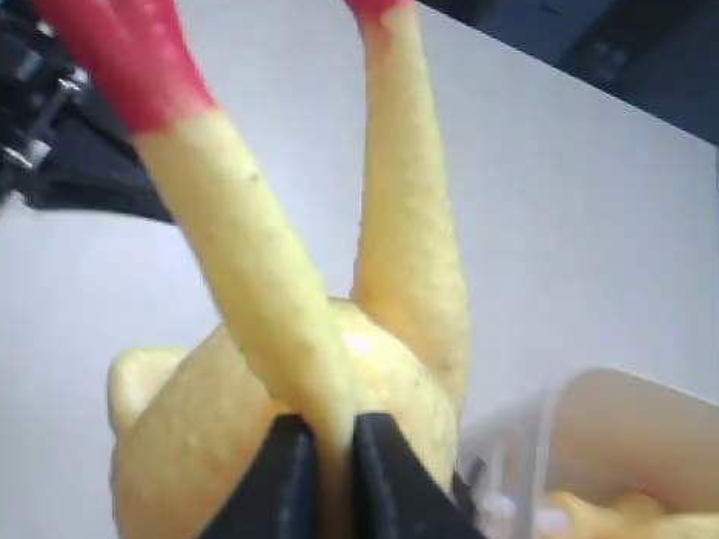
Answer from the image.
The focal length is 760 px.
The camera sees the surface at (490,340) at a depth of six hundred fifty-six millimetres.
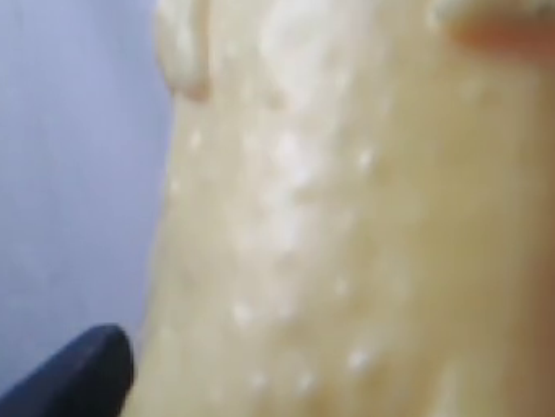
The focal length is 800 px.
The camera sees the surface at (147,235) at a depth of five hundred ninety-nine millimetres.
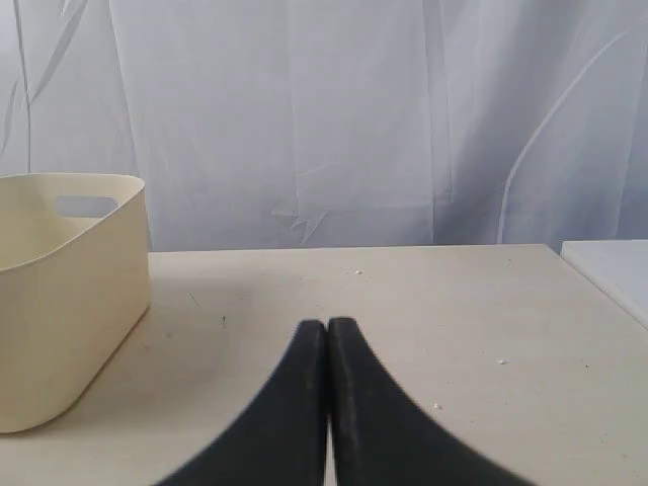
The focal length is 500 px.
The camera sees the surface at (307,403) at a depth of eighty-one millimetres.
